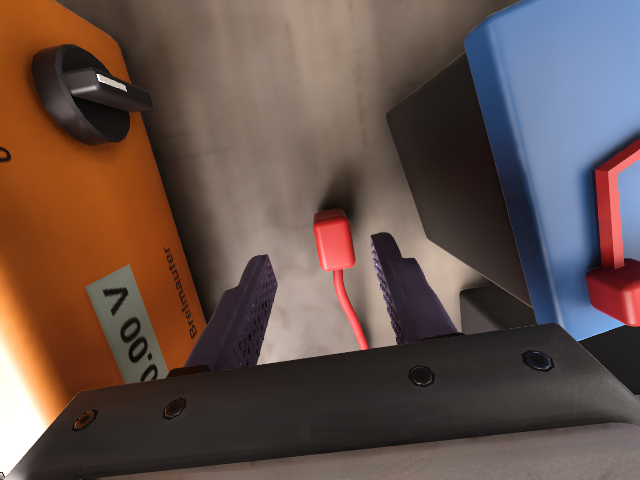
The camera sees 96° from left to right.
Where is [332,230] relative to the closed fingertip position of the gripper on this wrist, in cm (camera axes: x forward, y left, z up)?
(0.0, -0.5, 1.6)

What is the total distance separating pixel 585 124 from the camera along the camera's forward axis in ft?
0.22

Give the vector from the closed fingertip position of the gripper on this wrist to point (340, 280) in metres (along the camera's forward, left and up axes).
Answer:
(0.018, -0.011, -0.013)

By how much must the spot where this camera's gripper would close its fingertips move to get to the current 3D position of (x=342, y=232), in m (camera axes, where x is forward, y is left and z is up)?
(0.000, -0.011, 0.015)

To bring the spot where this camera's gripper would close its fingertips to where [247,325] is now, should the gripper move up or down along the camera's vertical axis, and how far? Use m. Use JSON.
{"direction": "down", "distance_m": 0.021}

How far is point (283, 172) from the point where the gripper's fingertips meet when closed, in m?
0.06

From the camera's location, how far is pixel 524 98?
0.07 m

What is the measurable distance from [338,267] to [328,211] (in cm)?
3.7

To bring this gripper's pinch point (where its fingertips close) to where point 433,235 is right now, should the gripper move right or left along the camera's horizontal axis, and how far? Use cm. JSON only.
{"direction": "right", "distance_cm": 6.5}

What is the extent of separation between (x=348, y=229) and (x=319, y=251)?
0.77 inches

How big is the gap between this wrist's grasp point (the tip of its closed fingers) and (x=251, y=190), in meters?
0.07

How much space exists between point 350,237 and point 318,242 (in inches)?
0.68

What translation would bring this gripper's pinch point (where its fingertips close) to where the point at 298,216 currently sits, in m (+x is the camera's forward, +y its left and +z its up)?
(0.033, 0.015, 0.026)

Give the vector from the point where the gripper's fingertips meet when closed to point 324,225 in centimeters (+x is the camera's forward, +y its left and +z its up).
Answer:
(-0.1, -0.1, 1.8)

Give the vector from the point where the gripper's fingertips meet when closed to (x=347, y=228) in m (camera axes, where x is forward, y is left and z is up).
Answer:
(0.000, -0.013, 0.017)

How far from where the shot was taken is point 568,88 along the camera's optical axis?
6.6 centimetres

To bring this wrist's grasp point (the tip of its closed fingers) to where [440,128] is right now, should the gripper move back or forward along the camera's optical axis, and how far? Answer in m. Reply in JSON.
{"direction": "back", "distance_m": 0.045}

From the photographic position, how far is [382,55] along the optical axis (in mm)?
163

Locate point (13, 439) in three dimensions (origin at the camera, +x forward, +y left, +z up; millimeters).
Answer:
(91, 96, -63)

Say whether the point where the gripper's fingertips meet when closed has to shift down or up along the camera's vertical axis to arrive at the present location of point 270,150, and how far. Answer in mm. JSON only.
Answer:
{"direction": "up", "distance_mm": 65}
